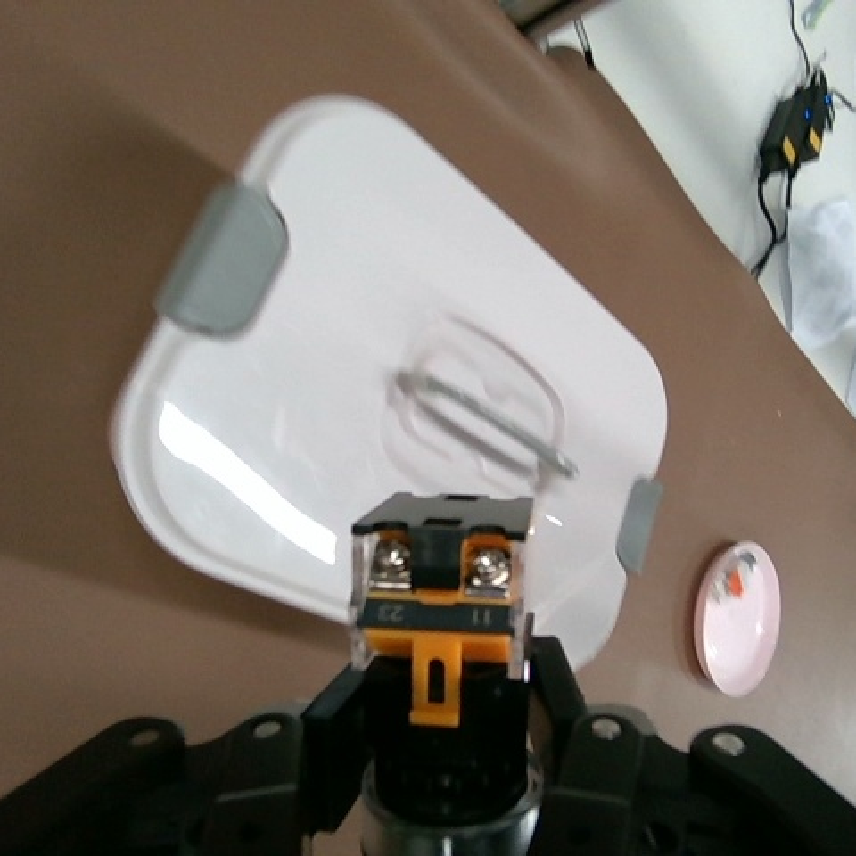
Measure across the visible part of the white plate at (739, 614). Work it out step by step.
Actual size ≈ 18.1 cm
Edges: (729, 694), (745, 543)
Apparent size = sqrt((745 - 729)^2 + (694 - 543)^2) = 152 px
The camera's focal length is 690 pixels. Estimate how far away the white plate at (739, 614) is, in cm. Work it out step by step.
Depth = focal length * actual size / apparent size = 690 * 18.1 / 152 = 82.2 cm
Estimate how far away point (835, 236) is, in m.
1.057
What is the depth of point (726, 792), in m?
0.102
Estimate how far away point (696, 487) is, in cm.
79.8
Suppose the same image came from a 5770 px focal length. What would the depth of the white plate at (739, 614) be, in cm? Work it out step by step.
Depth = focal length * actual size / apparent size = 5770 * 18.1 / 152 = 687.1 cm
